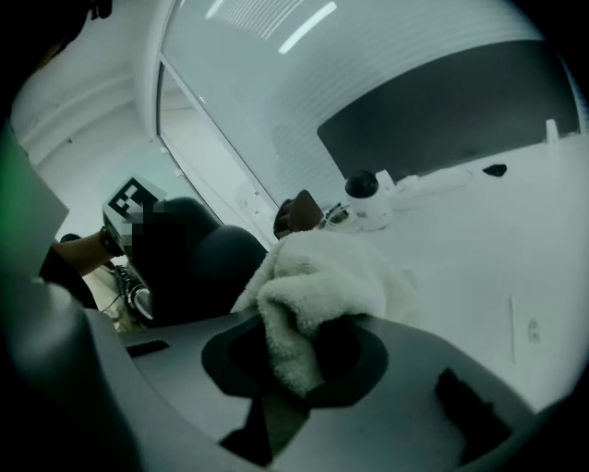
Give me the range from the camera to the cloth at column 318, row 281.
Estimated at 74mm.
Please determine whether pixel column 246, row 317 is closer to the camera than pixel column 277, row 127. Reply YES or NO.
YES
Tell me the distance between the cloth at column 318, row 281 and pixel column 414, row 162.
My estimate is 408mm.
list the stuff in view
gripper, white cloth, white table, black and white device, brown object, black-and-white marker, person's arm, dark screen-like panel
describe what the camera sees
A fisheye view over a gripper shows a fluffy white cloth on a white table, with a black and white device behind it and a person's arm next to a black-and-white marker on the left.
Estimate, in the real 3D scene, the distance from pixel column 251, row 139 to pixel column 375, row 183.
Best guess: 555mm.
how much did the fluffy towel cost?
can't tell from a photo
